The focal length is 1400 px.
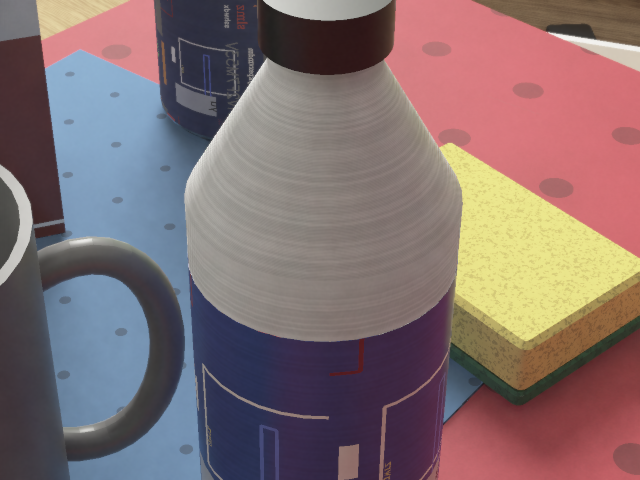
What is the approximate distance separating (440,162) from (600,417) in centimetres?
16.0

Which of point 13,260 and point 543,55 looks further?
point 543,55

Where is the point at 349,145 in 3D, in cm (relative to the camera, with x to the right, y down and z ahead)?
(0.6, -2.0, 30.3)

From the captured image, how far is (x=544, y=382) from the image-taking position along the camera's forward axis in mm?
455

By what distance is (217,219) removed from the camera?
0.315 metres

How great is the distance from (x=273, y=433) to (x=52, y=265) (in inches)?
2.83

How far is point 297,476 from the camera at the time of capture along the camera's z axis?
345 mm

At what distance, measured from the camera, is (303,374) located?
0.324 metres

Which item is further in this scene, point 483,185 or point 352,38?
point 483,185

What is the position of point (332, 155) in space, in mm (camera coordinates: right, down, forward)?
(3, -18, 302)

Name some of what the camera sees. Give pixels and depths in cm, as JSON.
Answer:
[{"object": "mug", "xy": [29, 350], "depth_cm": 34.4}]

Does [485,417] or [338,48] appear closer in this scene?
[338,48]

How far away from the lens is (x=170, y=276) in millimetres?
504

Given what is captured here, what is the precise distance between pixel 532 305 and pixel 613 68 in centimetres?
20.8

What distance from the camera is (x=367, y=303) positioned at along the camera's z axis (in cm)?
31.2

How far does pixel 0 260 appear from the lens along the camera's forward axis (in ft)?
1.247

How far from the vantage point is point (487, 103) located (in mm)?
600

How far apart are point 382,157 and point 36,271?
3.78 inches
